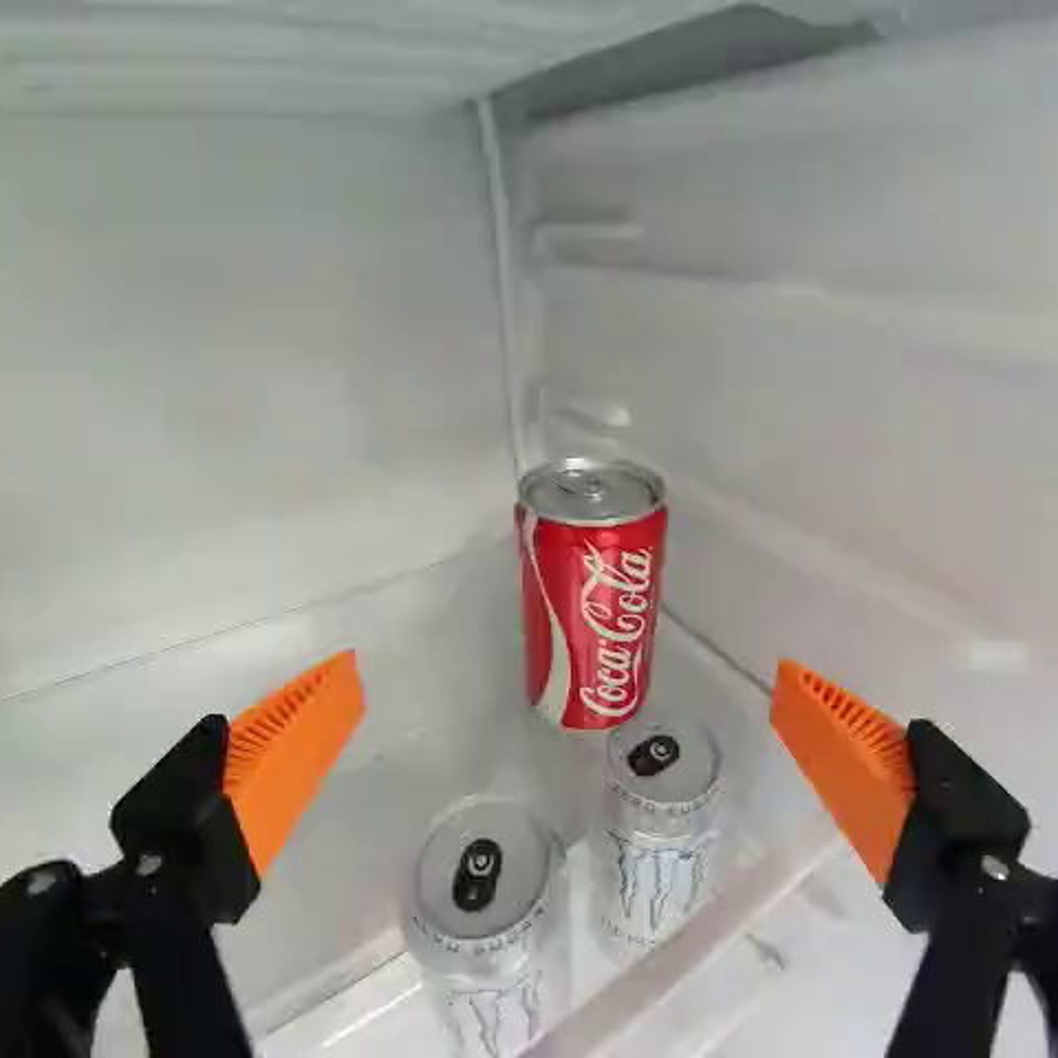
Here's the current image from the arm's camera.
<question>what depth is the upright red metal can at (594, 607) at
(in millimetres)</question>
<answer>188</answer>
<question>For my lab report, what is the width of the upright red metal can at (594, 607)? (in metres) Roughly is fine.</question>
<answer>0.05</answer>
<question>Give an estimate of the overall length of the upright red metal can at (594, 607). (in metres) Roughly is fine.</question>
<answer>0.11</answer>
